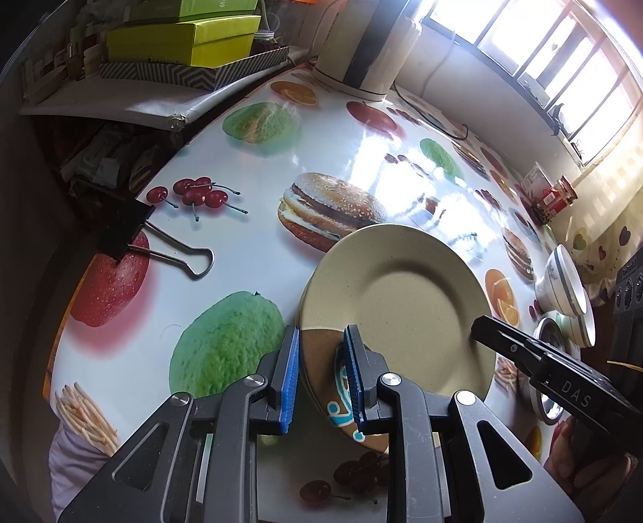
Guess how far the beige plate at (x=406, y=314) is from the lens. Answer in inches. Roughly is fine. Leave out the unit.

6

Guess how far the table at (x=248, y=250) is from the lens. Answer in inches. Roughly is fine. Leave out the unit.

7

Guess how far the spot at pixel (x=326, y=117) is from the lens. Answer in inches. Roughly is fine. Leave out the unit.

11

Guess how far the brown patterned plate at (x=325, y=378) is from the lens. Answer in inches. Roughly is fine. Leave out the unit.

4

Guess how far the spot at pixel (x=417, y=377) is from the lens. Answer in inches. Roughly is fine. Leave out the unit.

5

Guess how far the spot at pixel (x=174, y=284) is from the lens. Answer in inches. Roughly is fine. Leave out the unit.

5

